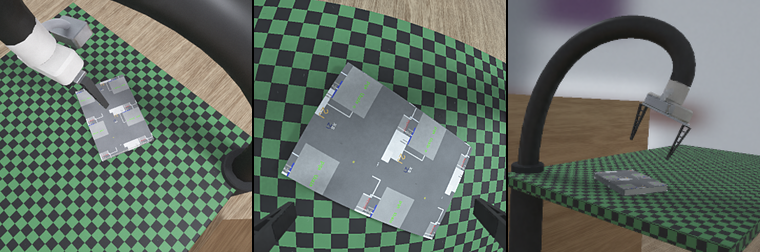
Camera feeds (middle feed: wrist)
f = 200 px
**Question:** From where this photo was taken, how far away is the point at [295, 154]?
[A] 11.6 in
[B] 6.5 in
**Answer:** [B] 6.5 in

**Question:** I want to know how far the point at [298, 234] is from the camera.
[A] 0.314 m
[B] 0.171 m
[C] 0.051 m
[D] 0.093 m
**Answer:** [B] 0.171 m

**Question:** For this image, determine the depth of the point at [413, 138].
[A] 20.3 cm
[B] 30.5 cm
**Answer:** [A] 20.3 cm

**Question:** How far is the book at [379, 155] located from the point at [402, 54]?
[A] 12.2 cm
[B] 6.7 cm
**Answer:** [A] 12.2 cm

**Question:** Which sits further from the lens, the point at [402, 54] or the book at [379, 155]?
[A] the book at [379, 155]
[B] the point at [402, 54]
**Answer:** [B] the point at [402, 54]

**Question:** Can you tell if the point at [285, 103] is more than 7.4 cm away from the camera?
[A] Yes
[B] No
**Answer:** [A] Yes

